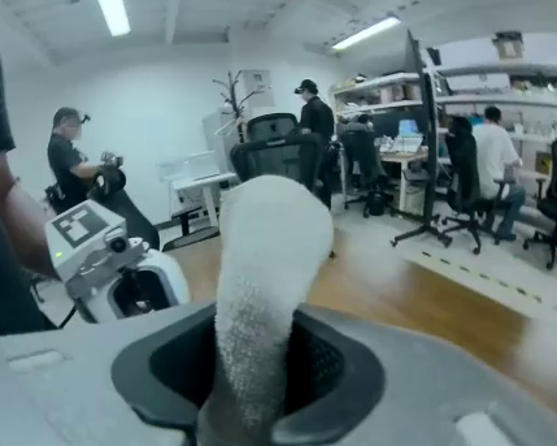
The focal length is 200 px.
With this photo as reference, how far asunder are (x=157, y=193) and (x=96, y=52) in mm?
2260

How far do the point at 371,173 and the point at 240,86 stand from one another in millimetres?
2173

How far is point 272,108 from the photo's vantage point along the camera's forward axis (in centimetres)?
272.9

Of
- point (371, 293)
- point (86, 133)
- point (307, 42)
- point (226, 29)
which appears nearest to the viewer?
point (371, 293)

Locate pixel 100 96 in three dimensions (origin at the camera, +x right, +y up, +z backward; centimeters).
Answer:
(-231.5, 163.3, -163.1)

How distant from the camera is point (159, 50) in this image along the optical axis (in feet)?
5.95

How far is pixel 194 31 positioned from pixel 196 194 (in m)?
2.54

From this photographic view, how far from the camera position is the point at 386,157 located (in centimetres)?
207.4

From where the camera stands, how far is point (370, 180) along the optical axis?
7.242 feet

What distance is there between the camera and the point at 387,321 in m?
0.33

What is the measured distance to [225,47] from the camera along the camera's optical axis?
88.48 inches

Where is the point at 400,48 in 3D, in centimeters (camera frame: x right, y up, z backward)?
(227.6, 295.4, -243.7)

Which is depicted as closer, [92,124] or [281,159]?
[281,159]

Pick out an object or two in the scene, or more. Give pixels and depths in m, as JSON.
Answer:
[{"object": "cloth", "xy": [272, 259], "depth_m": 0.080}]

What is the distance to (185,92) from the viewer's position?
218.4 cm

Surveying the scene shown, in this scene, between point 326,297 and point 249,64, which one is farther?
point 249,64

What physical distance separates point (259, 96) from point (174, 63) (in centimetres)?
135.3

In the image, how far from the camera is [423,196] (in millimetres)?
2388
